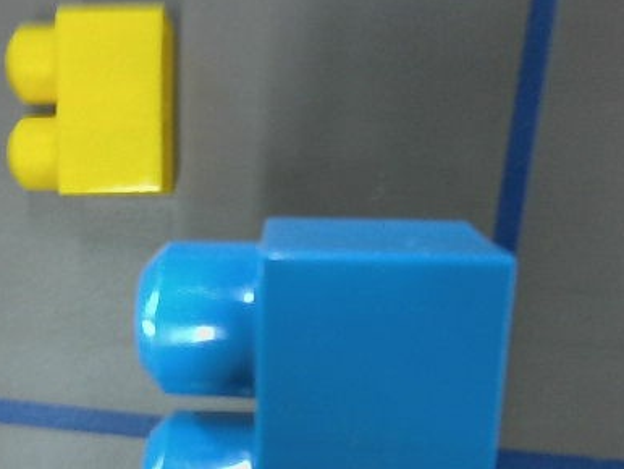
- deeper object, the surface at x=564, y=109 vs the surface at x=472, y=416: the surface at x=564, y=109
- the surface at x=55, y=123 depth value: 28 centimetres
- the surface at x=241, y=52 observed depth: 30 centimetres
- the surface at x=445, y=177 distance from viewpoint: 31 centimetres
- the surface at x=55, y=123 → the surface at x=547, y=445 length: 24 centimetres
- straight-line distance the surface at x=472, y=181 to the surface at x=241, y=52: 11 centimetres
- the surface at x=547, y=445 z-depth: 32 centimetres
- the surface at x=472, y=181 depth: 31 centimetres
